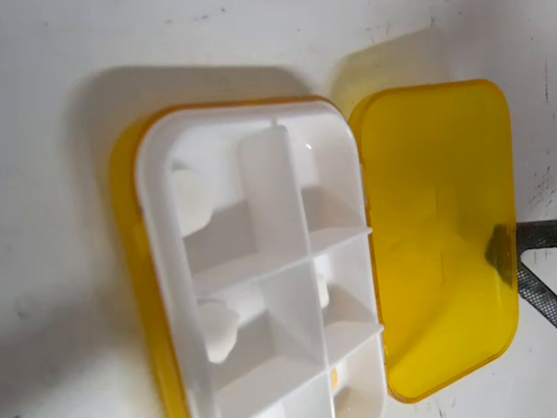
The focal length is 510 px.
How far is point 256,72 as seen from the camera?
0.139m

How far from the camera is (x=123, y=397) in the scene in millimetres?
113

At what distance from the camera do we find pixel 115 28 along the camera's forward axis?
115 mm

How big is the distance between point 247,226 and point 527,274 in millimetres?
128

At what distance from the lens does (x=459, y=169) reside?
183 mm

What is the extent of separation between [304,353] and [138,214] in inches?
2.17

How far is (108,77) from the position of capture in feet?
0.372

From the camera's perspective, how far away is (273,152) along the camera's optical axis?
12.8cm

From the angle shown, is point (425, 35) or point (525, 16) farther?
point (525, 16)

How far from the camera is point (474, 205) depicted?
0.615ft

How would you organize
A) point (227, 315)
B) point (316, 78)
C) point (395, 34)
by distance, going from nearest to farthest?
point (227, 315) → point (316, 78) → point (395, 34)

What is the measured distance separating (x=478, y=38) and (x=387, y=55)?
7.4cm

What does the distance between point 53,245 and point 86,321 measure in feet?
0.051

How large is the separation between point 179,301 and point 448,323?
0.379ft

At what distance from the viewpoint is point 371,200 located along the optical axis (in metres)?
0.162

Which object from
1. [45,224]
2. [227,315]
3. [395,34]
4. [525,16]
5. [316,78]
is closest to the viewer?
[45,224]

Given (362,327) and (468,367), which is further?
(468,367)

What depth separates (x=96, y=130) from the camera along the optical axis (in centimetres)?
11.1

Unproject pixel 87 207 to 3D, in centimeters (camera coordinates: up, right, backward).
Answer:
(-0.1, -3.7, -10.9)

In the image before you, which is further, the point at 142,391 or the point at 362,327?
the point at 362,327

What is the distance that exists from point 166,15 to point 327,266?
0.225 feet

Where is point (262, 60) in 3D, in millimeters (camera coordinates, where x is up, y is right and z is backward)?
(35, -3, -141)

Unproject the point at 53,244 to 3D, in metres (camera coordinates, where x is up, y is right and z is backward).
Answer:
(-0.007, -0.042, -0.105)
